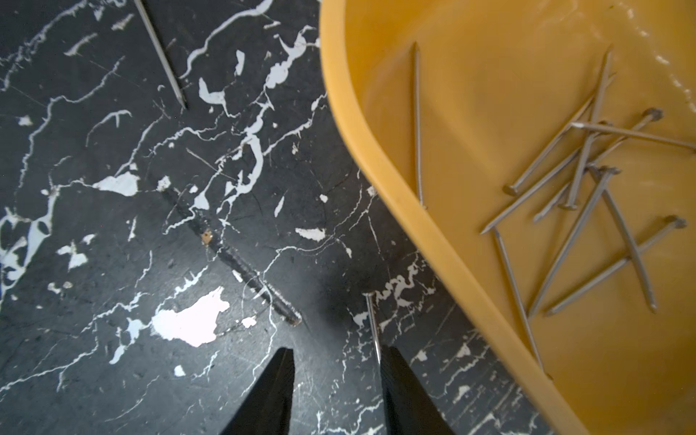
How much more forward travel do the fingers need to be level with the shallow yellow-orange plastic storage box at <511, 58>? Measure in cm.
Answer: 7.6
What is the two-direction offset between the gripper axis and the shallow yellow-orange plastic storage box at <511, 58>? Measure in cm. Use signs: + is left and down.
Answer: -8.3, -10.1
